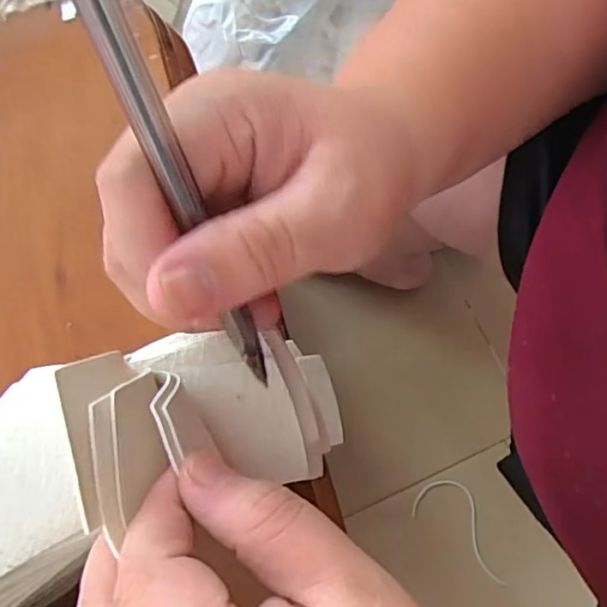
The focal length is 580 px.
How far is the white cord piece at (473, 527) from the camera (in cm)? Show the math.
Endpoints: (411, 508), (505, 584)
Physical size ≈ 14.2 cm
Size in pixels = √((505 − 411)² + (584 − 508)²) = 121 px
Depth = focal length × physical size / size in pixels = 580 × 14.2 / 121 = 68.1 cm
